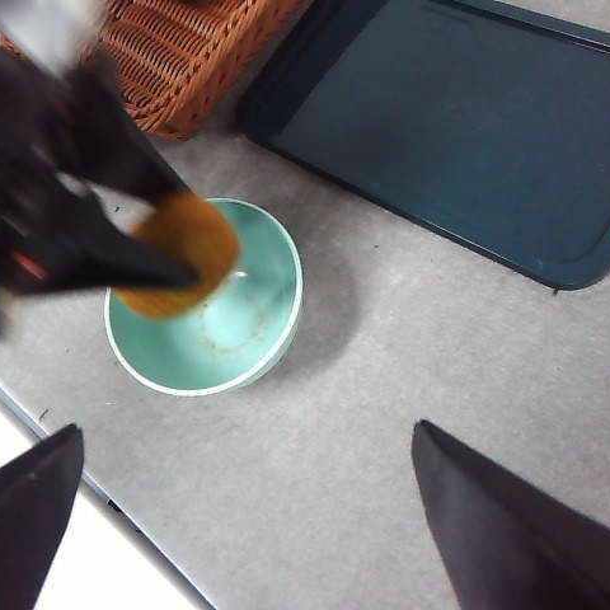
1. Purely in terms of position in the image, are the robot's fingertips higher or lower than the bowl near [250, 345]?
Lower.
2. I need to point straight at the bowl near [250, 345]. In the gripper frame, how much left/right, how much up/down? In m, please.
0.002 metres to the right, 0.084 metres down.
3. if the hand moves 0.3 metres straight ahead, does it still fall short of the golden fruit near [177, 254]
No.
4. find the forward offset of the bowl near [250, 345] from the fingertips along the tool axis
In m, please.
0.224 metres.
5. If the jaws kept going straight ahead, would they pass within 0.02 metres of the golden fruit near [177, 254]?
No.
